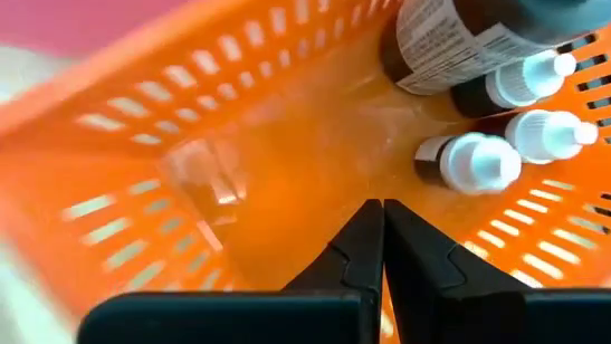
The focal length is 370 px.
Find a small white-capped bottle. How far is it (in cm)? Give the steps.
Location: (470, 163)
Edges: (468, 133), (468, 193)
Span in the image = 193 − 133 = 60 px
True span ≈ 1.9 cm
Depth = focal length × true span ÷ span in the image = 370 × 1.9 ÷ 60 = 11.7 cm
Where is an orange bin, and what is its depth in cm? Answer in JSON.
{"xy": [197, 154], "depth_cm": 12.8}
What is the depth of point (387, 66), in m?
0.139
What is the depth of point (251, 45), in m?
0.099
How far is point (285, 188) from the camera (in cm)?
13.4
